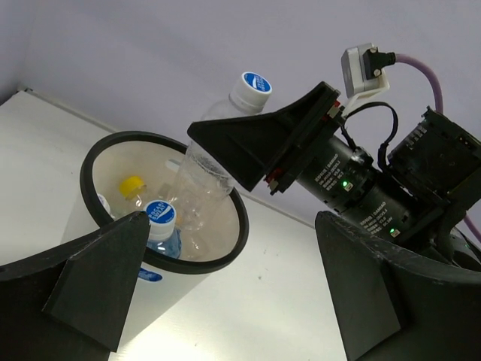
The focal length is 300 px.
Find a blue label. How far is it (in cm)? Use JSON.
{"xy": [252, 79], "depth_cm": 23.8}
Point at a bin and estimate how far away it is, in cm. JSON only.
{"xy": [124, 154], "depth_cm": 35.5}
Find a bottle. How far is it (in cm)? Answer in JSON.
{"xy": [164, 240], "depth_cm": 26.7}
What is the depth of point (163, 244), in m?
0.272
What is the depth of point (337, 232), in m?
0.115
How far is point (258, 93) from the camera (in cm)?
23.3
